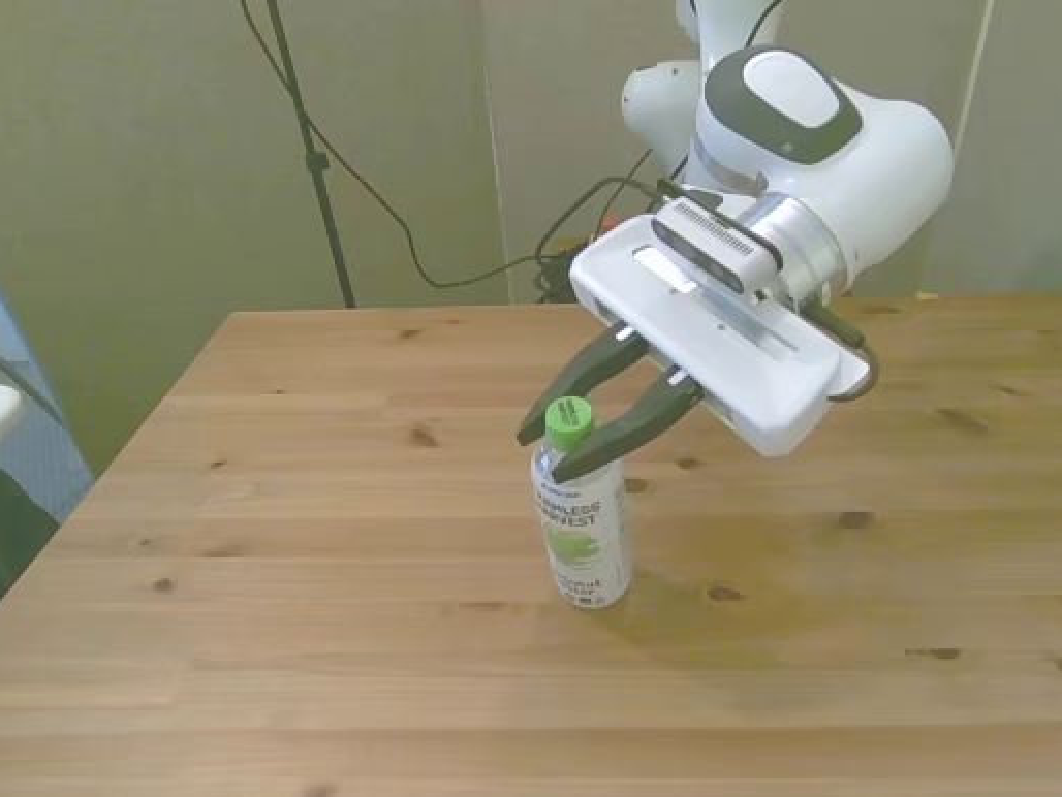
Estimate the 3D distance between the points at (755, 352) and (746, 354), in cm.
0.5
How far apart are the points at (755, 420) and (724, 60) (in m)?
0.254
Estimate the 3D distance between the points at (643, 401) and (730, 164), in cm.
18.4
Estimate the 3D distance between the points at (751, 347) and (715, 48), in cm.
32.7
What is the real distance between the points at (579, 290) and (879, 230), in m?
0.202
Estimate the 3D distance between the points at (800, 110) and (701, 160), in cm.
8.3
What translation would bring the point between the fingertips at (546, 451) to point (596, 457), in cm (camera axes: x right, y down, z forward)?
3.0, 0.3, -0.9
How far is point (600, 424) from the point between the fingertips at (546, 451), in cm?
3.9
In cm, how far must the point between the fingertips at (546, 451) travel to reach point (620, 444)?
4.6
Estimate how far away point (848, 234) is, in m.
0.509
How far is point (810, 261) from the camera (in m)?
0.498
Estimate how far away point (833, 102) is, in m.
0.521
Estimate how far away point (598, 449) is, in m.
0.481
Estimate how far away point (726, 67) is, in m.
0.539
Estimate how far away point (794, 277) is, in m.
0.495
